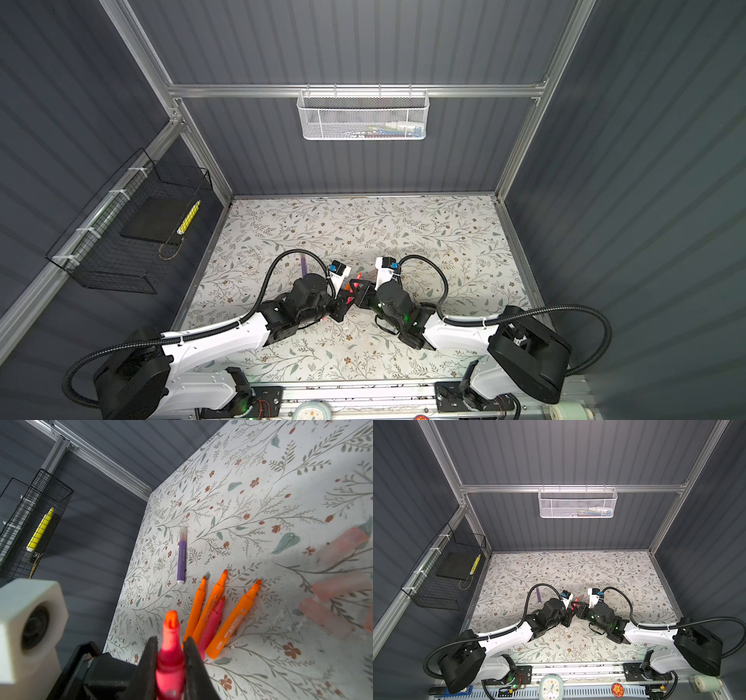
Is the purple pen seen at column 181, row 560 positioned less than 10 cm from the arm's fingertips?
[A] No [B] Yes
[A]
